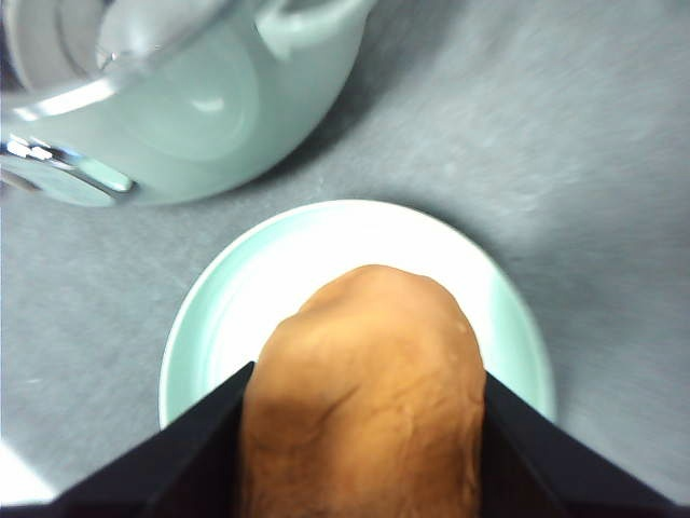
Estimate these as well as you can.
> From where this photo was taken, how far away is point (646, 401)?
25.2 cm.
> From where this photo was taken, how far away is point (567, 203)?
27.5 cm.
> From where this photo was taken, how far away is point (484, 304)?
25.9 cm.
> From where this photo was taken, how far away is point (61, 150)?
20.5 cm.
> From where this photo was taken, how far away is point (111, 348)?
30.5 cm.
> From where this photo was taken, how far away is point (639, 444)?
24.9 cm.
